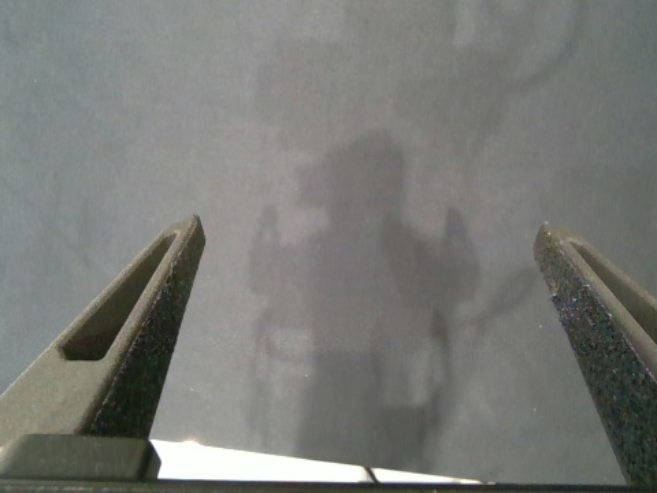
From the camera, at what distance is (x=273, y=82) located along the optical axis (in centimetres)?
24.6

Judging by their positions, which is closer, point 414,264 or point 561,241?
point 561,241

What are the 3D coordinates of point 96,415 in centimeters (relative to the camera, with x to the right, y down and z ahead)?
(-3.6, 2.6, 6.8)

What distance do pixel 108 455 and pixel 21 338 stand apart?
0.917ft

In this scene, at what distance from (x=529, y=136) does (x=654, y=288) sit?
11.5cm

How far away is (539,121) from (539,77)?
23 millimetres

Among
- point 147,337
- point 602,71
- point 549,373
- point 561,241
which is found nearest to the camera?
point 147,337

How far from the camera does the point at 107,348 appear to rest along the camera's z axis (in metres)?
0.086

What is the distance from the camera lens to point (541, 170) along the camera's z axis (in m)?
0.244

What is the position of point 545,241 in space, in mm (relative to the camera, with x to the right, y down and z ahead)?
(58, -1, 118)

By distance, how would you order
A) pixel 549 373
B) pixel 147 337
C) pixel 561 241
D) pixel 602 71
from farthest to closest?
pixel 549 373 → pixel 602 71 → pixel 561 241 → pixel 147 337

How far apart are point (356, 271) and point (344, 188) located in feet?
0.162

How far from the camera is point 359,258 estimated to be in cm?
26.1

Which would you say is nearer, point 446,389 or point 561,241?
point 561,241

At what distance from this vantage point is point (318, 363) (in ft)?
0.900

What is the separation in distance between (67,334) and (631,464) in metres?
0.107

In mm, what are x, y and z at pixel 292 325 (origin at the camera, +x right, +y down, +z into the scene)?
(-22, 48, 271)

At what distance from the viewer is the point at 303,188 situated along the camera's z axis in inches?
10.06

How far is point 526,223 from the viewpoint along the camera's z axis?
0.250 meters

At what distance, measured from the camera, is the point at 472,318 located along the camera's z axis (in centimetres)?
26.3

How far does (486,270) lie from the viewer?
25.7 cm

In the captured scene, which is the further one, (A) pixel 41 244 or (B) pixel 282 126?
(A) pixel 41 244

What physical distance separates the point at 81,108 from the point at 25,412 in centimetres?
23.6
